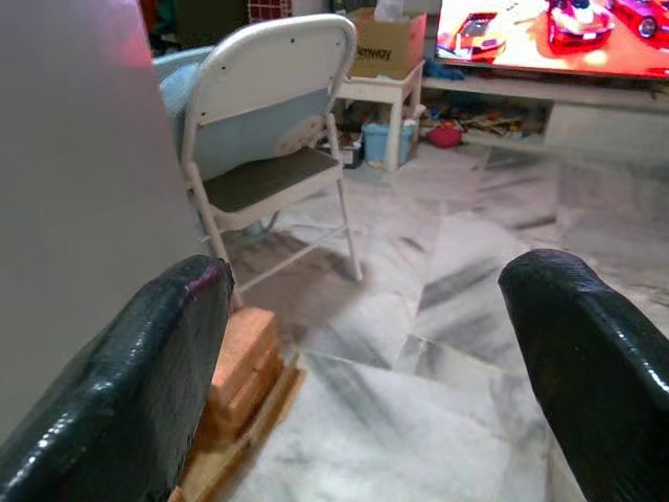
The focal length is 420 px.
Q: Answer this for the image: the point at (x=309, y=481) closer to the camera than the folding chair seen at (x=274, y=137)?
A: yes
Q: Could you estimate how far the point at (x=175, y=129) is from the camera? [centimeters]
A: I'd say 77.1cm.
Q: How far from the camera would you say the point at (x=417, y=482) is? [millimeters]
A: Around 818mm.
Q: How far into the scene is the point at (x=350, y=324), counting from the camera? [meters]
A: It's about 1.146m away.
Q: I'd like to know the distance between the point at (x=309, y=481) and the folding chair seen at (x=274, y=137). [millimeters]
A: I get 738mm.
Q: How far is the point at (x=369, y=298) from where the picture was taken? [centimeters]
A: It's roughly 123.3cm from the lens.
